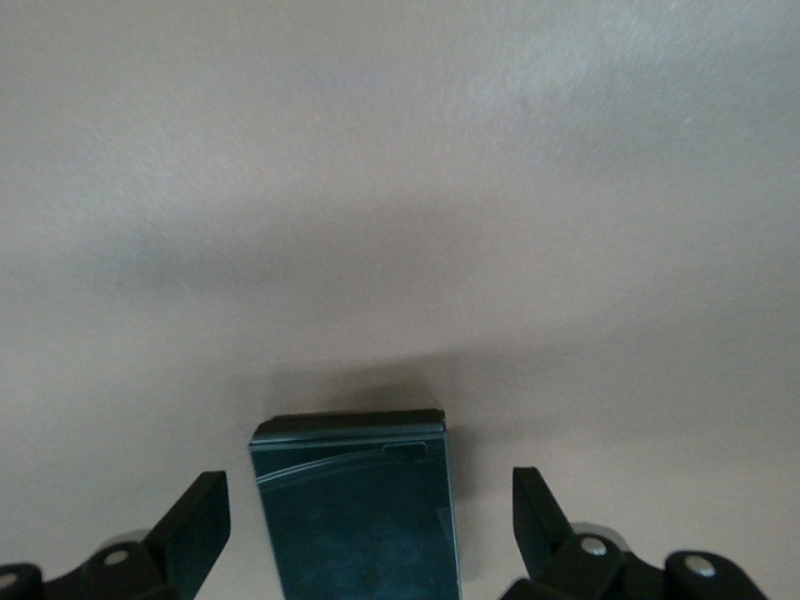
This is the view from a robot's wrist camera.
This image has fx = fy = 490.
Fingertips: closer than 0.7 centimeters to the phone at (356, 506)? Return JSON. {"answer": false}
